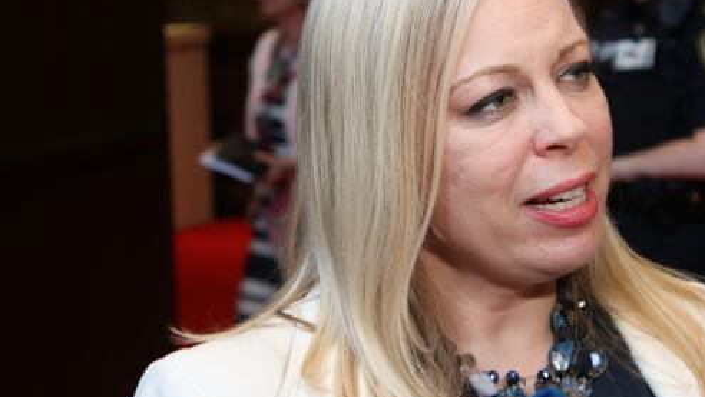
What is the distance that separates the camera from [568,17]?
1.47 m

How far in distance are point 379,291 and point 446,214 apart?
0.10 metres

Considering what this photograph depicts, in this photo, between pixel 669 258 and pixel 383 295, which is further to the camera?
pixel 669 258

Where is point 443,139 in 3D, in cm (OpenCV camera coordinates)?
(8, -5, 142)

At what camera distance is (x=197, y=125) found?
873 centimetres

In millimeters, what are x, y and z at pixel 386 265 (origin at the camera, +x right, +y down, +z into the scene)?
(33, 65, 1483)

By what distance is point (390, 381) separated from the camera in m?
1.46

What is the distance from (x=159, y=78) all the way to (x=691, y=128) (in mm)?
1741

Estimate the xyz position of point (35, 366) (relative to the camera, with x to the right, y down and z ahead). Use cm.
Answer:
(-82, 43, 400)

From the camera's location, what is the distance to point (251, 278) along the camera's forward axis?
15.6 ft

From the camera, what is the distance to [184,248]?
315 inches

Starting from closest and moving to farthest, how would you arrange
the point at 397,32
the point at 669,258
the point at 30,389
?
the point at 397,32
the point at 669,258
the point at 30,389

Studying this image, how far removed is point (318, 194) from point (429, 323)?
17 centimetres

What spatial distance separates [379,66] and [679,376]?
0.47 meters

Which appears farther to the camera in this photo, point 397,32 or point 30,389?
point 30,389

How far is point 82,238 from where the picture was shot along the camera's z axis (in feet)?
13.7

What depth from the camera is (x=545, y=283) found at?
1606 mm

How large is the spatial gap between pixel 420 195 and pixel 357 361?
0.58 ft

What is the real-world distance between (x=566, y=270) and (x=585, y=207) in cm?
6

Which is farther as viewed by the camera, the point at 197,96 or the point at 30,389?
the point at 197,96

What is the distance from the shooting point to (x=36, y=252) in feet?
13.1

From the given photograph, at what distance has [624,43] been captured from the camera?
337cm

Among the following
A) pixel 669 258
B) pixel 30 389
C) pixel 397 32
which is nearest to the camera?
pixel 397 32
